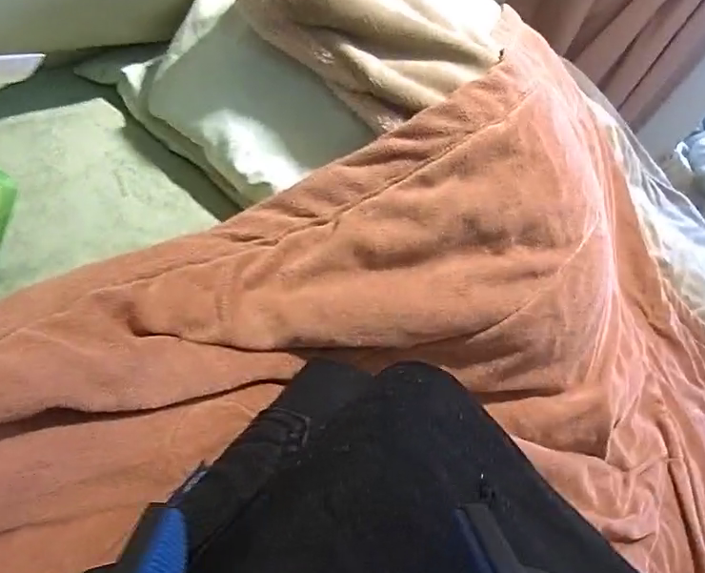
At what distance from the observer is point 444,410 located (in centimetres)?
23.4

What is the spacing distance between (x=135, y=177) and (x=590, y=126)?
0.56 meters

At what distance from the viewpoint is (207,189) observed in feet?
1.24

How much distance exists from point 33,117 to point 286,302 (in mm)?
208

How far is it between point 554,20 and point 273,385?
1272 mm

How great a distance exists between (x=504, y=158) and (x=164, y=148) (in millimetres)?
223

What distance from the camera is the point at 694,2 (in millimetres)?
1077

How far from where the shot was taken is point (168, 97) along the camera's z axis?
1.195 ft

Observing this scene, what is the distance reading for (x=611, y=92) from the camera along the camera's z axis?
1.25 m

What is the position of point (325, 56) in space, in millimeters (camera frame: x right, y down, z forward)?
(-14, -141, 343)

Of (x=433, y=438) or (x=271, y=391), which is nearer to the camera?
(x=433, y=438)

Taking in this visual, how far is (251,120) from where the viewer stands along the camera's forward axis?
0.36 meters

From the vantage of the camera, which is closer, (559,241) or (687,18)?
(559,241)

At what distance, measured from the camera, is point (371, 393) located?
0.753 ft

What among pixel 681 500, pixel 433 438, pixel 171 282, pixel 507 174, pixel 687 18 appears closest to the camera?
pixel 433 438

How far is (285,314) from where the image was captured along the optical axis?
0.30 m

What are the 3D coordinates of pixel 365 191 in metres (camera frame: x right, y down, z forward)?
(0.008, -0.055, 0.337)
